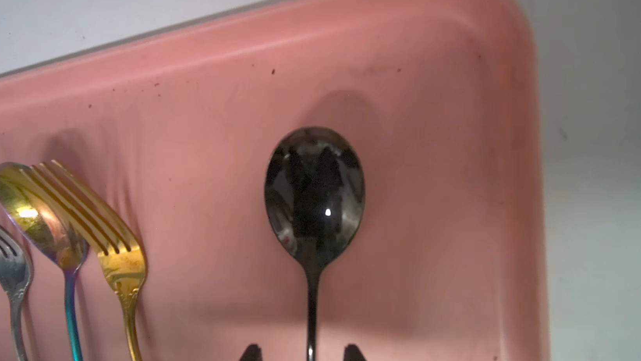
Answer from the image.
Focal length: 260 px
If this image had been mistakenly mirrored left-to-right, on which side of the black spoon at column 315, row 192 would the silver fork at column 2, row 252 appear, left or right?
A) right
B) left
A
If the arm slides the gold fork at column 120, row 252 to the left in the image, does that move it toward or away from the silver fork at column 2, row 252?
A) toward
B) away from
A
If depth is the z coordinate along the optical axis, pointing away from the lens, is the depth of the black spoon at column 315, row 192 higher than that of the silver fork at column 2, row 252?
A) yes
B) no
B
If something struck the pink tray at column 452, row 57 on its left as seen in the photo, would the pink tray at column 452, row 57 move toward the edge or the middle of the frame?
A) the edge
B) the middle
A
Would a student be correct in claiming the camera is closer to the black spoon at column 315, row 192 than to the silver fork at column 2, row 252?
A) no
B) yes
B
Which way should I push the gold fork at column 120, row 252 to get it closer to the black spoon at column 315, row 192: right or left, from the camera's view?
A) right
B) left
A
